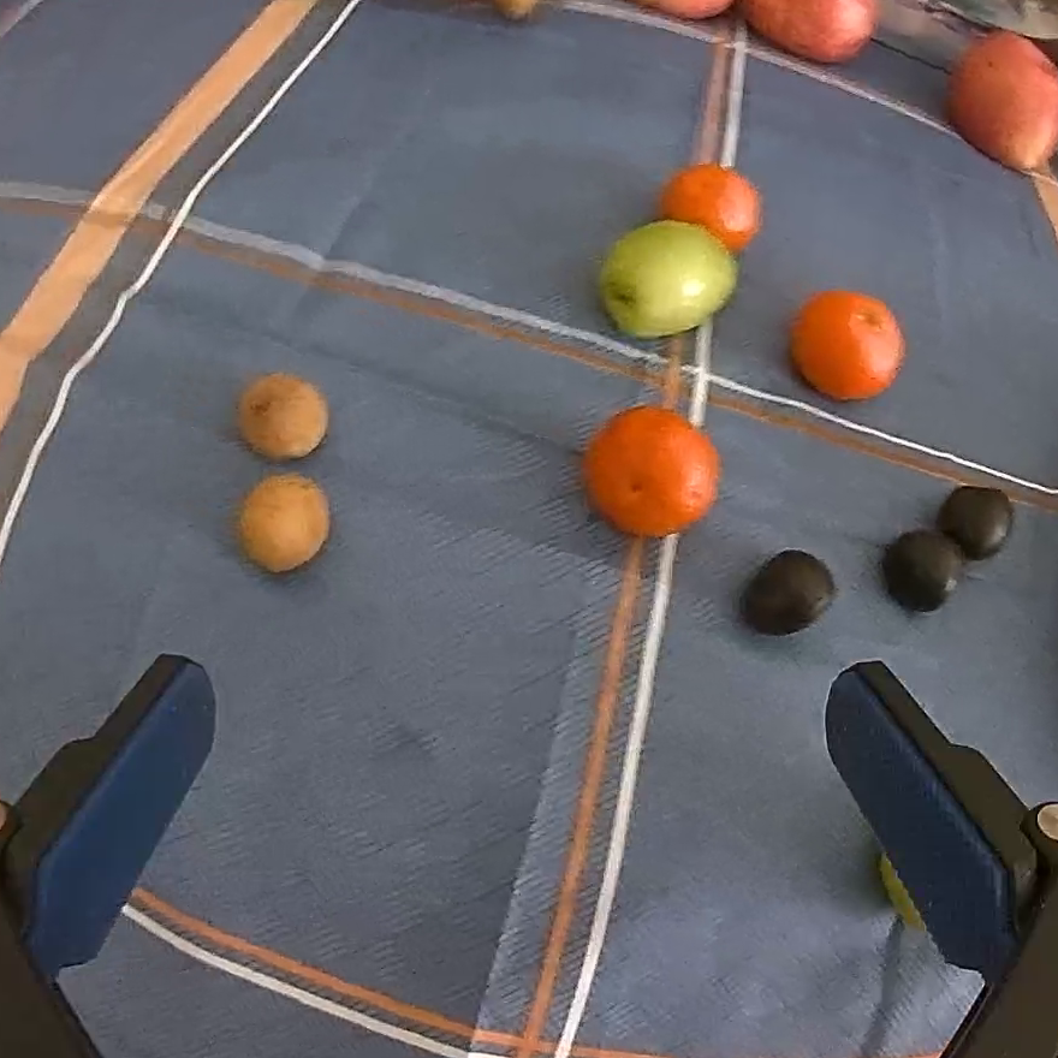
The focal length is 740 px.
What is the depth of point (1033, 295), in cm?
27.9
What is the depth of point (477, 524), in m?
0.210
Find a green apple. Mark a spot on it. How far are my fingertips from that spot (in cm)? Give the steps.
Where the fingertips would meet: at (511, 635), depth ≈ 13.1 cm
Green apple: at (665, 273), depth ≈ 22.3 cm
Ahead = object depth − fingertip depth = 22.3 − 13.1 = 9.2 cm
Right of the fingertips ≈ 4.8 cm
Down from the fingertips ≈ -8.8 cm
Distance = √(ahead² + right² + down²) = √(9.2² + 4.8² + (-8.8)²) = 13.6 cm
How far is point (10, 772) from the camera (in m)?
0.157
